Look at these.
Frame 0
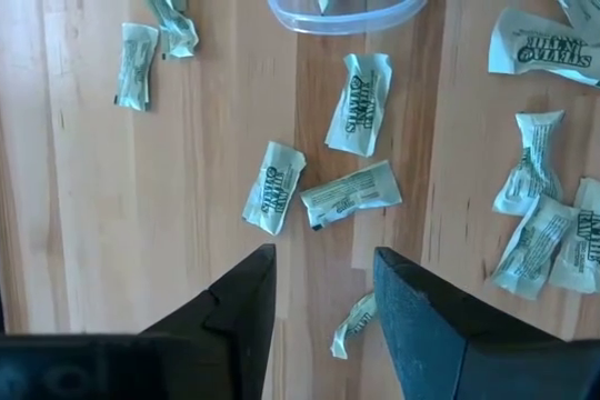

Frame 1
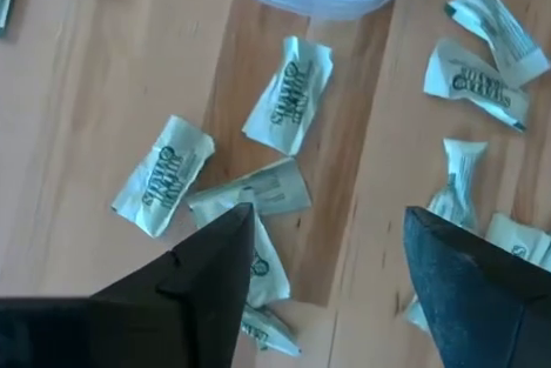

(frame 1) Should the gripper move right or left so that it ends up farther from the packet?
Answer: Right
